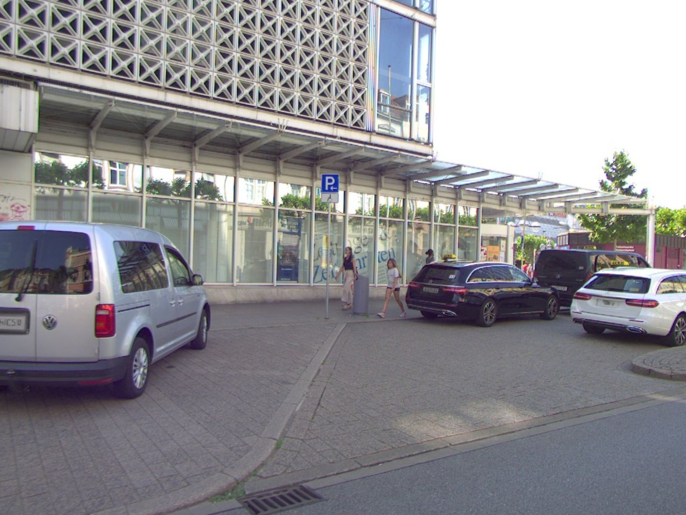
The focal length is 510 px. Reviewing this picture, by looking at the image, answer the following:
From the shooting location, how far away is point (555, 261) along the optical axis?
1555 centimetres

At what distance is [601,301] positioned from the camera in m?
11.0

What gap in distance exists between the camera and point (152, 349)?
589 centimetres

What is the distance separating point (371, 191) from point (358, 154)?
4.24 ft

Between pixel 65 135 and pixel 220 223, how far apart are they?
502cm

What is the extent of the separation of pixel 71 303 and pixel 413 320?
334 inches

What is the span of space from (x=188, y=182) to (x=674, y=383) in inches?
446

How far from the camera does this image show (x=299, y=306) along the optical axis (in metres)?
13.3

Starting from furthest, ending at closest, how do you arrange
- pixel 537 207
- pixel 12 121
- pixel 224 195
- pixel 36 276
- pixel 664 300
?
pixel 537 207
pixel 224 195
pixel 664 300
pixel 12 121
pixel 36 276

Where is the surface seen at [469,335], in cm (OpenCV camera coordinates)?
(251, 149, 1047)

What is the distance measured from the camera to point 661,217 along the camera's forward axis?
122ft

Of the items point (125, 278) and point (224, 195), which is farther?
point (224, 195)

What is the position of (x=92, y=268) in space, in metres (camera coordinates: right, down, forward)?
(-2.37, 0.10, 4.69)

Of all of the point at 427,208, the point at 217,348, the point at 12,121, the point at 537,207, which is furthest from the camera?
the point at 537,207

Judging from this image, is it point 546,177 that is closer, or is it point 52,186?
point 52,186

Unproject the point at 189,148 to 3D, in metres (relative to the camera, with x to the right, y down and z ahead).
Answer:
(-4.17, -2.82, 13.63)

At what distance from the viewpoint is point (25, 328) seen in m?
4.57

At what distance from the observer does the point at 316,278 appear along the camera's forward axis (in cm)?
1697

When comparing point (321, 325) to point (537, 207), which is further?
point (537, 207)

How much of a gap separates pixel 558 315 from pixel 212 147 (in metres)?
10.4

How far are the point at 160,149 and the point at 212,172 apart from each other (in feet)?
5.47

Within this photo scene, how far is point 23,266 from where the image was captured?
470 centimetres

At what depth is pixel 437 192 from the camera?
1947 cm
